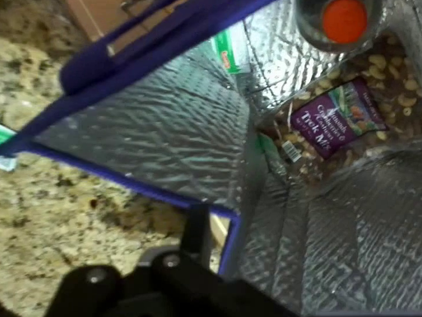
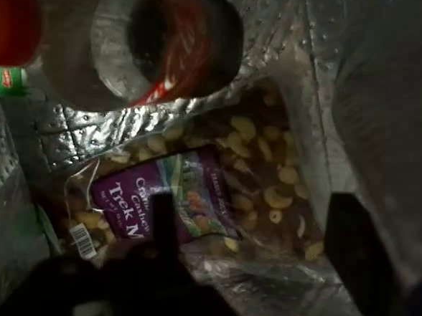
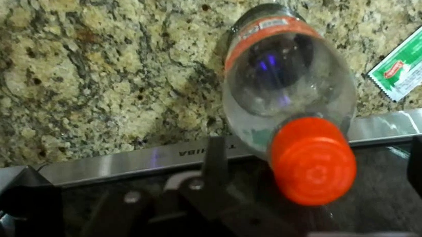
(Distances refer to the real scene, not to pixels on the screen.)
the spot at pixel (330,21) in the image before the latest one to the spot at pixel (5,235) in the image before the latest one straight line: 10.3 inches
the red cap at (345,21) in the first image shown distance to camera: 18.7 inches
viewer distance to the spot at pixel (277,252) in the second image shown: 15.2 inches
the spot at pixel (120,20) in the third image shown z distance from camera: 13.3 inches
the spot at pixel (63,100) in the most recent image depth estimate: 14.6 inches
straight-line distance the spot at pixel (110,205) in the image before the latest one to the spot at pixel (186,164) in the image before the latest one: 2.6 inches
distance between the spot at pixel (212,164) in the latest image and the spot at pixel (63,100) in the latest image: 10.8 inches
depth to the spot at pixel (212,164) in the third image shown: 5.3 inches
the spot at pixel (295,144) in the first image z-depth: 20.5 inches
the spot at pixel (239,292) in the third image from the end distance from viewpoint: 3.7 inches
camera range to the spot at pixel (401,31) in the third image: 12.7 inches
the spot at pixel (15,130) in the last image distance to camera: 15.2 inches
